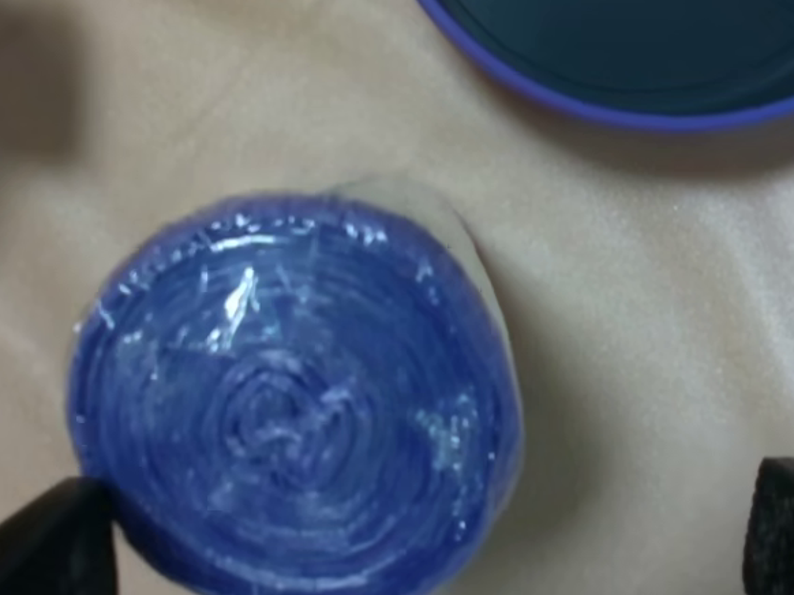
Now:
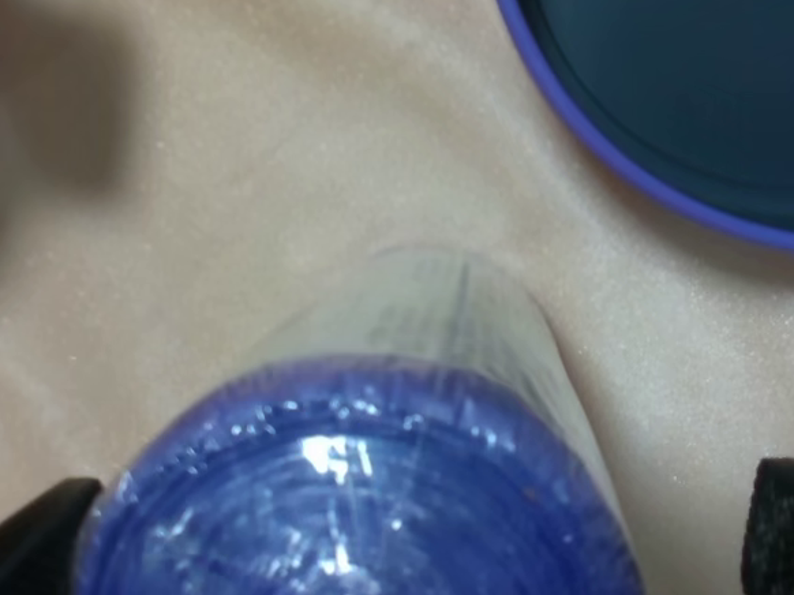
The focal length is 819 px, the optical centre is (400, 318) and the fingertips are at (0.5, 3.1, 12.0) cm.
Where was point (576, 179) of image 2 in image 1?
[478, 103]
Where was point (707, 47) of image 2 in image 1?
out of view
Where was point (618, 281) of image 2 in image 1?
[525, 188]
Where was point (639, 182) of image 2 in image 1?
[520, 86]
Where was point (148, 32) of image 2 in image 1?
[91, 16]
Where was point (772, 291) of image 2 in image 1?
[659, 182]
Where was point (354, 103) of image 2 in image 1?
[276, 57]
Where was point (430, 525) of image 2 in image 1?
[331, 309]
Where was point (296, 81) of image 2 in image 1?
[225, 43]
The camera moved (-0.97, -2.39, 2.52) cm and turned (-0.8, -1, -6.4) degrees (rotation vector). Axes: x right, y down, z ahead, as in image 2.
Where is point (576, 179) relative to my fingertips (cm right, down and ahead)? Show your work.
Same point in image 1: (478, 103)
Lens distortion: small
Corrected for the turn = (478, 103) rotated by (0.8, 1, 6.4) degrees = (517, 101)
Parallax in y = 101 - 179 = -78 px
Pixels from centre = 101 - 318 = -217 px
Depth = (focal length * move down - pixels from centre * move ahead) / parallax = (819 * (-2.39) - (-217) * 2.52) / (-78) = (-1957.41 - (-546.84)) / (-78) = -1410.57 / (-78) = 18.1 cm
Right of the camera = (x - centre x) * depth / focal length = (576 - 400) * 18.1 / 819 = 3.9 cm
Down from the camera = (y - centre y) * depth / focal length = (179 - 318) * 18.1 / 819 = -3.1 cm
Offset = (right, down, depth) - fingertips = (3.9, -3.1, 18.1) - (0.5, 3.1, 12.0) = (3.4, -6.2, 6.1) cm
Would closing now pinch that exact spot? no
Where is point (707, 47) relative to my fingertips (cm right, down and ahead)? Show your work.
Same point in image 1: out of view, so can't triangulate
Depth: about 17.5 cm
Right of the camera = (x - centre x) * depth / focal length = (707 - 400) * 17.5 / 819 = 6.6 cm
Down from the camera = (y - centre y) * depth / focal length = (47 - 318) * 17.5 / 819 = -5.8 cm
Offset = (right, down, depth) - fingertips = (6.6, -5.8, 17.5) - (0.5, 3.1, 12.0) = (6.1, -8.9, 5.5) cm
Would closing now pinch that exact spot? no
